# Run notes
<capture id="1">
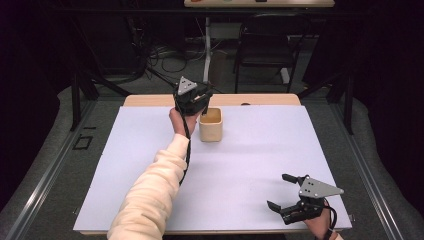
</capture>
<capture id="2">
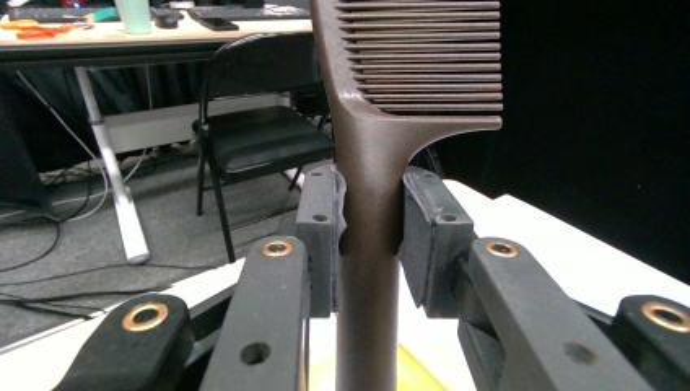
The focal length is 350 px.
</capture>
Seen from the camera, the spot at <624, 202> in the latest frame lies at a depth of nine hundred sixteen millimetres.
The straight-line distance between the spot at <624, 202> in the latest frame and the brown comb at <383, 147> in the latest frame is one thousand ninety-two millimetres.
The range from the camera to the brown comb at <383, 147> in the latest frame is ninety-six millimetres.
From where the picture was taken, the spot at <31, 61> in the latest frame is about seven hundred twenty millimetres away.
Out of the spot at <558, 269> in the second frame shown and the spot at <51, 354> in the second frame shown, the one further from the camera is the spot at <558, 269> in the second frame shown.
